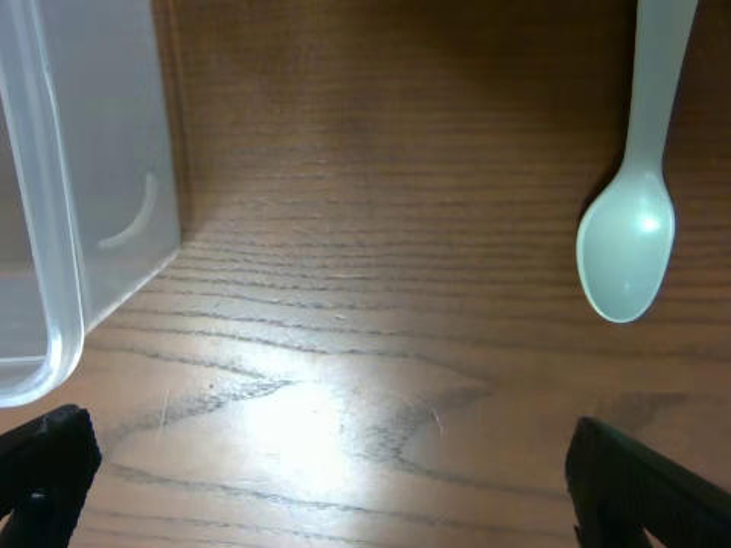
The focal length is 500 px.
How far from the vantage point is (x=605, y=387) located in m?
0.212

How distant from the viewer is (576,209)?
0.631ft

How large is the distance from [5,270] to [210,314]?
0.303ft

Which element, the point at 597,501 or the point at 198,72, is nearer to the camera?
the point at 597,501

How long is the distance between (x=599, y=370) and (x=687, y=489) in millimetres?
150

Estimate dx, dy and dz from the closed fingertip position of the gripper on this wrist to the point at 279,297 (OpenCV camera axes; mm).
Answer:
(-28, -25, 108)

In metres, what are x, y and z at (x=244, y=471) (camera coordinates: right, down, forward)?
(-0.056, 0.092, 0.225)

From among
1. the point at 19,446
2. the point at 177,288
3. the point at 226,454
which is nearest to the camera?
the point at 19,446

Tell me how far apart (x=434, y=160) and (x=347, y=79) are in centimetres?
4.4

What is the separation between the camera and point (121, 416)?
219 mm

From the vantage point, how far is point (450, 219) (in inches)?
7.64

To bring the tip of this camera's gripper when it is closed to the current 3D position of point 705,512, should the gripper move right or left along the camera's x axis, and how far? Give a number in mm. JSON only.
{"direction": "right", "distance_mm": 51}

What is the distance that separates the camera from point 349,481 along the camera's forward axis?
0.226 meters

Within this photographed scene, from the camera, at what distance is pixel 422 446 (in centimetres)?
22.0

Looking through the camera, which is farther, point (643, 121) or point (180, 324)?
point (180, 324)

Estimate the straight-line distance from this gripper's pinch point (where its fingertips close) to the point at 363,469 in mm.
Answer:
140

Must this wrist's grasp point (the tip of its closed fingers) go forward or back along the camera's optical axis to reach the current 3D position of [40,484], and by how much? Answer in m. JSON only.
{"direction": "back", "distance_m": 0.019}

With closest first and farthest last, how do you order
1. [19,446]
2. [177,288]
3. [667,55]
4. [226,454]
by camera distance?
1. [19,446]
2. [667,55]
3. [177,288]
4. [226,454]

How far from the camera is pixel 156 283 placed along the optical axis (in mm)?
202

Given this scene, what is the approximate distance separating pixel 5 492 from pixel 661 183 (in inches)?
8.14

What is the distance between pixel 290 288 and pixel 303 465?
8.4 cm

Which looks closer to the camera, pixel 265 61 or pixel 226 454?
pixel 265 61

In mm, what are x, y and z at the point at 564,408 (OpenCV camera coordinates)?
(83, 57, 214)

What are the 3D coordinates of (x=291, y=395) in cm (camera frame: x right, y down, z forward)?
(-3.3, 5.3, 21.5)

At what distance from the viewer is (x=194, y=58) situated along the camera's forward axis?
17.9 cm

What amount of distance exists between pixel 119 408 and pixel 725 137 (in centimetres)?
26.7

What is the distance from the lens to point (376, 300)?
203 mm
